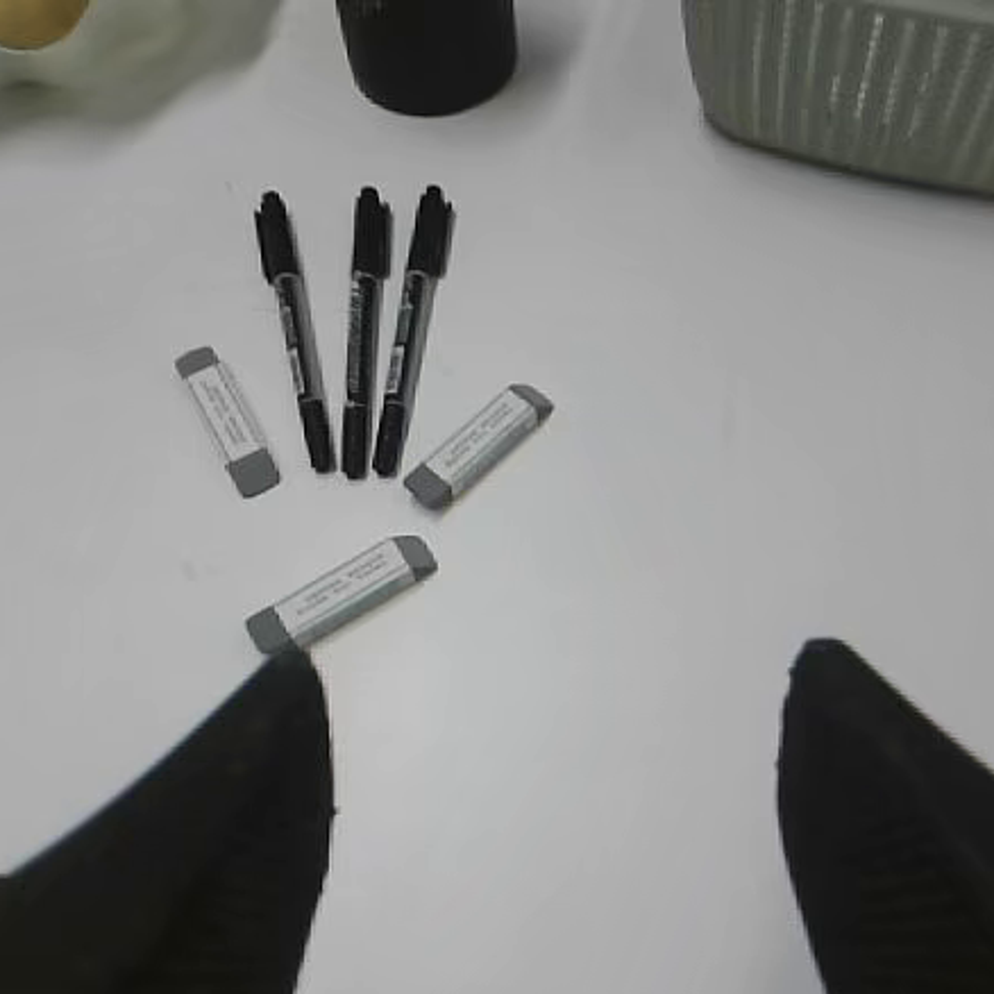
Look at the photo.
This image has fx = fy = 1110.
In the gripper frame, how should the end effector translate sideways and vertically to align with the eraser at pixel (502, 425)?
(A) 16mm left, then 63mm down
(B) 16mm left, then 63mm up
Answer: (A) 16mm left, then 63mm down
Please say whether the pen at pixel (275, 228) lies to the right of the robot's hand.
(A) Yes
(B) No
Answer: (B) No
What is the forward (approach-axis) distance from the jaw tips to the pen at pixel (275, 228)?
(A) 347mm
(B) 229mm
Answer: (A) 347mm
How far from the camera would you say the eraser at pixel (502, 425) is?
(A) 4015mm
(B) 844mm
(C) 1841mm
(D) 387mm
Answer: (D) 387mm
